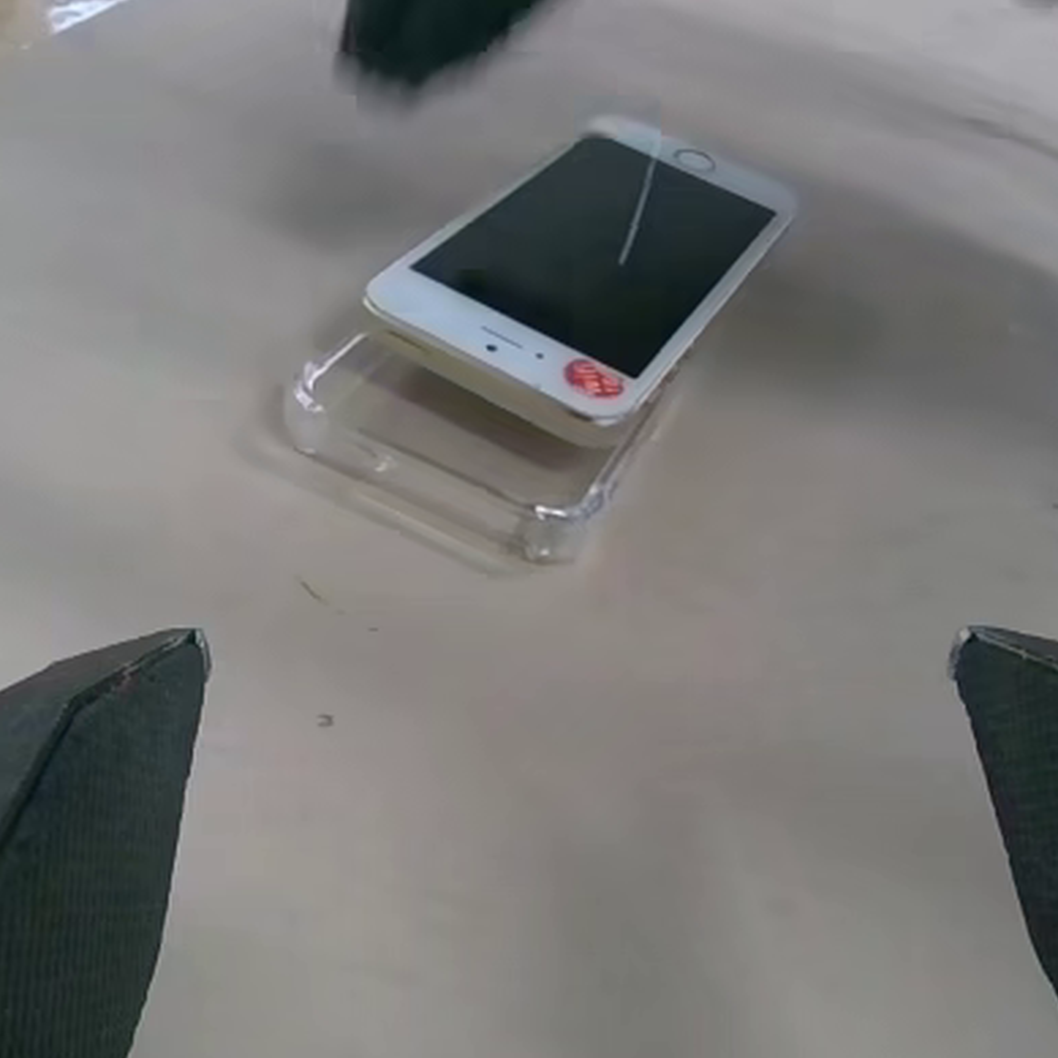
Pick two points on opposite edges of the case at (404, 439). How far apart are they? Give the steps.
Physical size: about 6.1 cm
Edge pixels: (286, 419), (620, 478)
Apparent size = sqrt((620 - 286)^2 + (478 - 419)^2) = 339 px
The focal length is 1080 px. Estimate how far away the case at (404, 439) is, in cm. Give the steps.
Distance = focal length * physical size / apparent size = 1080 * 6.1 / 339 = 19.4 cm
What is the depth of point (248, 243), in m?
0.224
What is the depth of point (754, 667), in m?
0.170
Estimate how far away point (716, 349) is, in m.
0.233
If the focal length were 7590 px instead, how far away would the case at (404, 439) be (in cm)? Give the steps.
Distance = focal length * physical size / apparent size = 7590 * 6.1 / 339 = 136.6 cm
